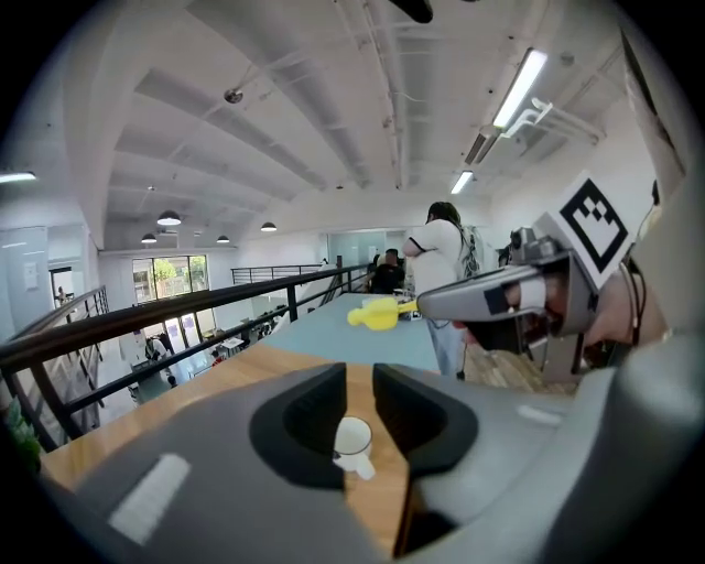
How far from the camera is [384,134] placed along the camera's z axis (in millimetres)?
2745

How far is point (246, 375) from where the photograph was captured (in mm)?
481

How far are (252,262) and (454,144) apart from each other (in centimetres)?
819.2

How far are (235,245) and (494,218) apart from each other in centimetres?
1040.6

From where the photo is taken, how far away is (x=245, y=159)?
10.331 ft

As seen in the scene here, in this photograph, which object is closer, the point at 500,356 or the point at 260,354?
the point at 260,354

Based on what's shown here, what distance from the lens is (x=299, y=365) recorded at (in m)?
0.57

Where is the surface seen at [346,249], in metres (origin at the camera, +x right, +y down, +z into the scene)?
(-0.375, -1.182, 6.347)

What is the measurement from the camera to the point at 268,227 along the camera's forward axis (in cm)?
502.5

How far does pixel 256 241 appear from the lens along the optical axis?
6.55 m

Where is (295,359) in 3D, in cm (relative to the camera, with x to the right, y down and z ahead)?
(-24.2, 32.1, 60.6)

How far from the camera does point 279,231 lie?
621.1 centimetres

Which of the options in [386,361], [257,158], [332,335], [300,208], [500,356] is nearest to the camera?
[386,361]

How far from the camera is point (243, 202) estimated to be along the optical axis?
513.8 cm

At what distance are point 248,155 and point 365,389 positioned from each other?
501.1 cm

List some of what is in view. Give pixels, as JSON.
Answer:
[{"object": "cup", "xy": [354, 437]}]

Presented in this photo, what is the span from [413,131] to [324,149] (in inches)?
82.09

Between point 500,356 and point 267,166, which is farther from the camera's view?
point 267,166
